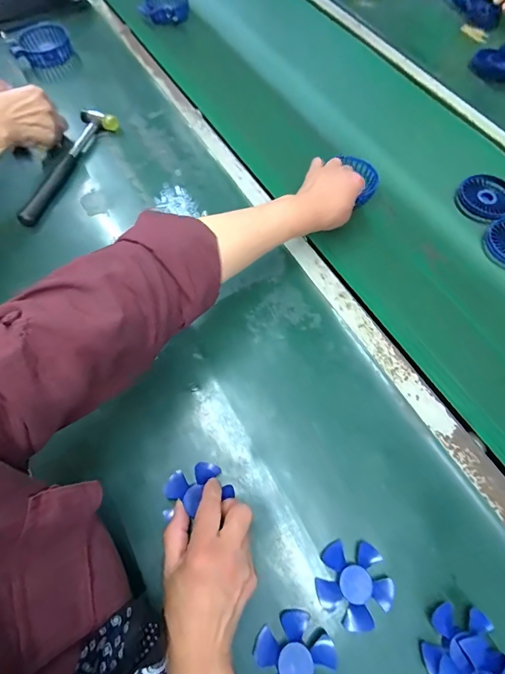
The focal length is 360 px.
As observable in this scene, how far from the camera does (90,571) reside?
26.8 cm

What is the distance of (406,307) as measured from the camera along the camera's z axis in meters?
0.534

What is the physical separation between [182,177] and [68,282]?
0.378 m

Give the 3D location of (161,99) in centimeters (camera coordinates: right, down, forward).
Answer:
(-15.8, -41.5, 63.5)

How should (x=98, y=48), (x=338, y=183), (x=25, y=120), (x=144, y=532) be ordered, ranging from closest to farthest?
1. (x=144, y=532)
2. (x=338, y=183)
3. (x=25, y=120)
4. (x=98, y=48)

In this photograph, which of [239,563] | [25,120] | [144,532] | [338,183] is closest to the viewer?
[239,563]

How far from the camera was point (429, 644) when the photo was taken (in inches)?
13.27

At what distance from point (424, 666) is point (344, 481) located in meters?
0.167

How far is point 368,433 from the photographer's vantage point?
1.340ft

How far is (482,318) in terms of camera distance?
51.3cm

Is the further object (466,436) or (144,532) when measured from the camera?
(466,436)

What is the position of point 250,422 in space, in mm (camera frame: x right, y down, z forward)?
(-2, 99, 425)

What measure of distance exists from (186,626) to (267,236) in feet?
1.227

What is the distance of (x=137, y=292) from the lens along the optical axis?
0.994ft

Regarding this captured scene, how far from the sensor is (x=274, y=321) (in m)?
0.475

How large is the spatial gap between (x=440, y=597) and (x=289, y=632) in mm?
150

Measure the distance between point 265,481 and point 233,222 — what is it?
283 millimetres

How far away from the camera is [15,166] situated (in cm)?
58.9

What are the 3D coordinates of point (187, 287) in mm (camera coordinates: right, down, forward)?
(-60, -46, 340)

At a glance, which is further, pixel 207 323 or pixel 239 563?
pixel 207 323

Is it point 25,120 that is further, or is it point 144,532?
point 25,120

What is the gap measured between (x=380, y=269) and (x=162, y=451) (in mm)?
395

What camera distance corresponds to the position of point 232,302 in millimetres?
480
